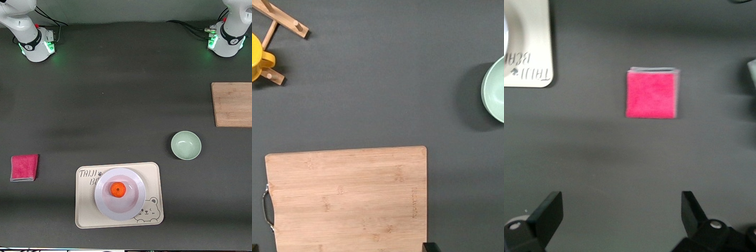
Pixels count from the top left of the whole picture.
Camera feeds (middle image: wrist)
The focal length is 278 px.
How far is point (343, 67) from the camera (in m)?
0.55
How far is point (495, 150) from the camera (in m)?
0.58
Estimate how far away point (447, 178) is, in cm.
58.9
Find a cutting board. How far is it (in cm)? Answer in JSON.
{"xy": [346, 203], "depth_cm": 58.7}
